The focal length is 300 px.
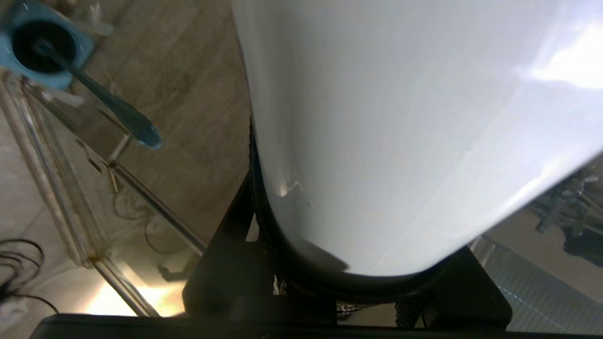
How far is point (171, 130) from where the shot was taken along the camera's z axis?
0.926 m

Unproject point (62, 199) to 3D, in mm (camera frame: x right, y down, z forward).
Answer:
(-577, 70, 724)

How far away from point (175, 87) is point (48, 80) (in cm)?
41.8

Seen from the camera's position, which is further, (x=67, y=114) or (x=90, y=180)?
(x=90, y=180)

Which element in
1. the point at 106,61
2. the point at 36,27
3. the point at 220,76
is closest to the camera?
the point at 36,27

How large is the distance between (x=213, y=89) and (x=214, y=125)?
5.57 inches

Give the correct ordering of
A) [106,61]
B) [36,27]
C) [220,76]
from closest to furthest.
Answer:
[36,27], [106,61], [220,76]

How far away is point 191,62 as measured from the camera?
872 mm

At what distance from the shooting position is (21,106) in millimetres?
563

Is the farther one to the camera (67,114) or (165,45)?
(165,45)

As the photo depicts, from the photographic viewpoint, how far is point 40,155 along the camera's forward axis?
63.6cm

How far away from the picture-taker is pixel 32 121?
591 mm

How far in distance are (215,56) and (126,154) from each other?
593 millimetres

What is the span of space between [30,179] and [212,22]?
1.979 feet

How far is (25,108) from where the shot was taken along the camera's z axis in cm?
56.8

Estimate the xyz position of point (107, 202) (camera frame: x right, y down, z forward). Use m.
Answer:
(-0.552, 0.089, 0.854)

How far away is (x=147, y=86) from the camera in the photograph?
0.791 meters

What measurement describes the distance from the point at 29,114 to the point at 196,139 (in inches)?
19.15

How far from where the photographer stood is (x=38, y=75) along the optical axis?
17.71 inches

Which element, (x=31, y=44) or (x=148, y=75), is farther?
(x=148, y=75)

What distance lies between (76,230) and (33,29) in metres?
0.563

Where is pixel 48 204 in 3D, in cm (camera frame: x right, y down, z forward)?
(-61.1, 8.0, 72.5)

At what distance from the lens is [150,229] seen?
103.1 cm
